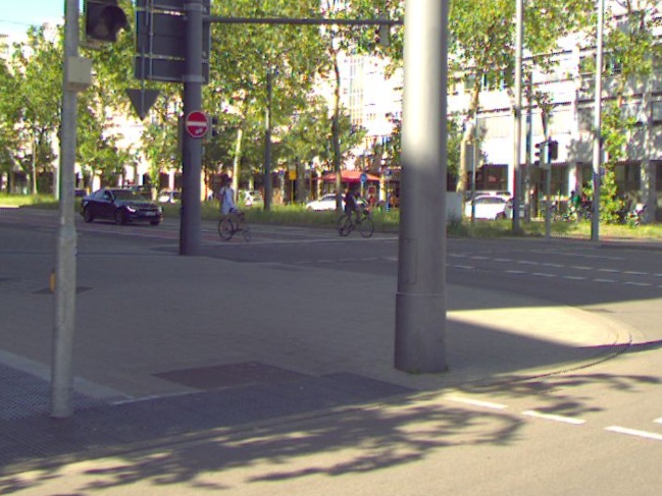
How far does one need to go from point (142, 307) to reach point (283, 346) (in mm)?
2910

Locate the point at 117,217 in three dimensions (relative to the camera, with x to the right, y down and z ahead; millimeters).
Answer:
(-8735, -1187, 40556)

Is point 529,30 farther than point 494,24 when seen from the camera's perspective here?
No

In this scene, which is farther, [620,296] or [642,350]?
[620,296]

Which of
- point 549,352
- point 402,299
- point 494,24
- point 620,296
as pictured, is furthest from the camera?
point 494,24

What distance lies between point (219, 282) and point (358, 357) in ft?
22.4

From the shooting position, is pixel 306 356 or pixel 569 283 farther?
pixel 569 283

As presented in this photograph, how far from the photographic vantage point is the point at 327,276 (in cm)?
1859

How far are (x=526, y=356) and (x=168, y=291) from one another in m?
5.80

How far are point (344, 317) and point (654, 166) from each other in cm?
5290

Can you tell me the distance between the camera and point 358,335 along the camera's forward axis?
36.9 ft

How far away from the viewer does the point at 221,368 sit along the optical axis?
9000 millimetres

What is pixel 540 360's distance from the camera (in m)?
10.2

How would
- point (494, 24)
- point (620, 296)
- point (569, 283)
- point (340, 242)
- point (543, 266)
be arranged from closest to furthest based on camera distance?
1. point (620, 296)
2. point (569, 283)
3. point (543, 266)
4. point (340, 242)
5. point (494, 24)

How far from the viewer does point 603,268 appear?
73.3 feet

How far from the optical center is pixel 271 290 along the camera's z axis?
1534 cm

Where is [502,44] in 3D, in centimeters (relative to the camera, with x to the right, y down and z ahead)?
(789, -922, 4806)

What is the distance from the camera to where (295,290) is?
50.6 feet

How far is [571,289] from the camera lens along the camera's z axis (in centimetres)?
1798

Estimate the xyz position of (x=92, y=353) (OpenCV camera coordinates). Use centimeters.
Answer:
(-223, 95, 928)

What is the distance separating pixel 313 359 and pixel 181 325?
2.21 m

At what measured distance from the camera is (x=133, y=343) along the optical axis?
992 cm

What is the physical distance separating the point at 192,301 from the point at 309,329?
2.41 m
